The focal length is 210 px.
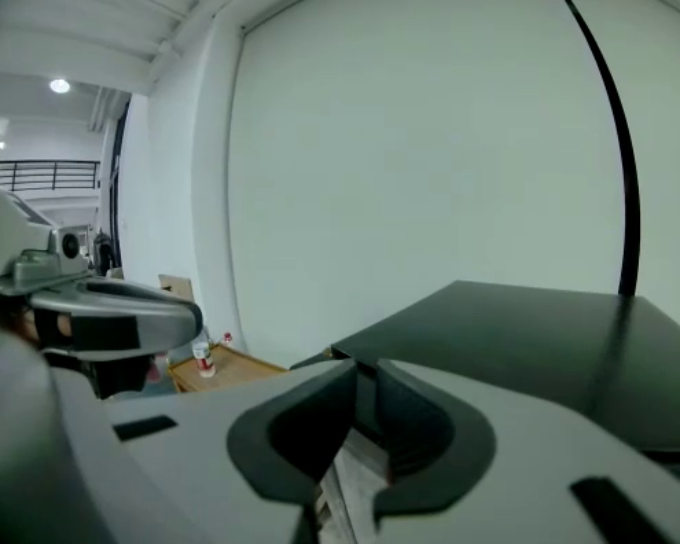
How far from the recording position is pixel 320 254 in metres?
0.835

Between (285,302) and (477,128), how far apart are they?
1043 millimetres

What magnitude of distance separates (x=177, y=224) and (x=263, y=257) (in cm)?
55.8

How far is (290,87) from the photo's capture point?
0.753 metres

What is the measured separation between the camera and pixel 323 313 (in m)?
0.887

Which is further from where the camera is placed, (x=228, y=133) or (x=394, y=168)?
(x=228, y=133)

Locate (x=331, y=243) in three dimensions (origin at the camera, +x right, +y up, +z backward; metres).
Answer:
(-0.033, 0.109, -0.803)

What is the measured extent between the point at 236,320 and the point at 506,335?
1.241m

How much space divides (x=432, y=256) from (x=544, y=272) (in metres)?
0.391

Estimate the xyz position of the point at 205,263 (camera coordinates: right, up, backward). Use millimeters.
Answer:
(-685, 38, -978)

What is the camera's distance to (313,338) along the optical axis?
0.939m

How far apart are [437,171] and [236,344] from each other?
1293mm

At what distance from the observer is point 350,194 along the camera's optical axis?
72.8 cm

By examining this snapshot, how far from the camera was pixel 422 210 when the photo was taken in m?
0.628

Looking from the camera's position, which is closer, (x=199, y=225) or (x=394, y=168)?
(x=394, y=168)

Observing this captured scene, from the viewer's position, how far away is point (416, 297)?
27.36 inches

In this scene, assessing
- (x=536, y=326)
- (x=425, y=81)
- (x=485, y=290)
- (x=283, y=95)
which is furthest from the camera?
(x=283, y=95)

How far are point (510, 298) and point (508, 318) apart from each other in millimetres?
85

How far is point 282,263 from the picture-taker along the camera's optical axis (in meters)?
0.935

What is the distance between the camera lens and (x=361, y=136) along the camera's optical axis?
664 millimetres

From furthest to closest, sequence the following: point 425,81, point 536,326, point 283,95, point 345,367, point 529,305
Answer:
point 283,95, point 425,81, point 529,305, point 536,326, point 345,367

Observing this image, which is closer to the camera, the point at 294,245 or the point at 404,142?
the point at 404,142

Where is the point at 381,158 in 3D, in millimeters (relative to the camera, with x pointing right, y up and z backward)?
(137, 397, -652)
